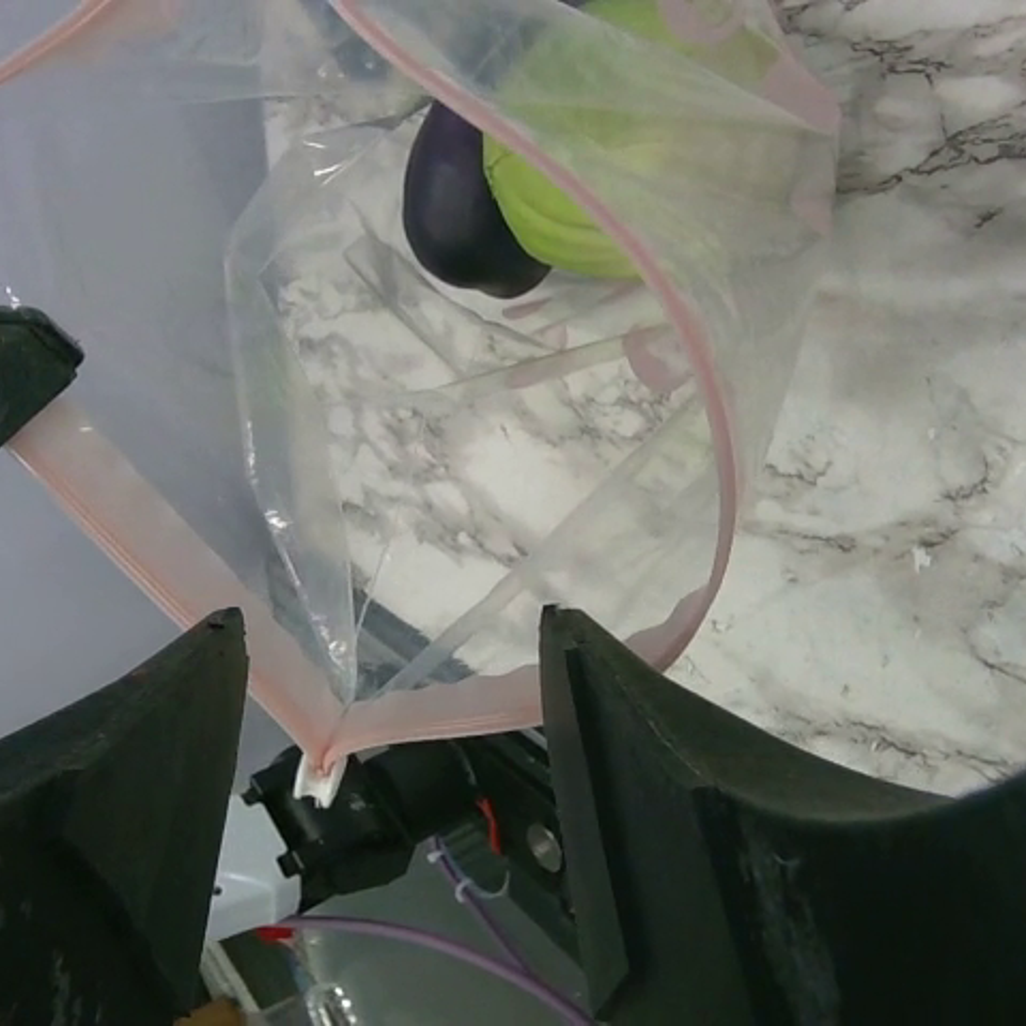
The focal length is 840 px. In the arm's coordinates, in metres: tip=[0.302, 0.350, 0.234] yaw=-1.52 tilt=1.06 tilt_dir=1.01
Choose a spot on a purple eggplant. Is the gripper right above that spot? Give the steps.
Purple eggplant: at (462, 244)
Where the gripper would land: (977, 441)
Error right in the picture: about -0.173 m
Error up in the picture: about 0.059 m
Picture right, in the arm's axes = (cos(yaw), sin(yaw)) = (cos(-1.52), sin(-1.52)) = (0.051, -0.999)
Picture up, in the arm's axes = (-sin(yaw), cos(yaw)) = (0.999, 0.051)
Move = error right * picture right + error up * picture up = -0.173 * (0.051, -0.999) + 0.059 * (0.999, 0.051) = (0.050, 0.176) m
New position = tip + move = (0.302, 0.350) + (0.050, 0.176) = (0.352, 0.526) m
Length of the move = sqrt(0.050^2 + 0.176^2) = 0.183 m
Lined up (within 0.02 m)? 0.183 >= 0.02, so no
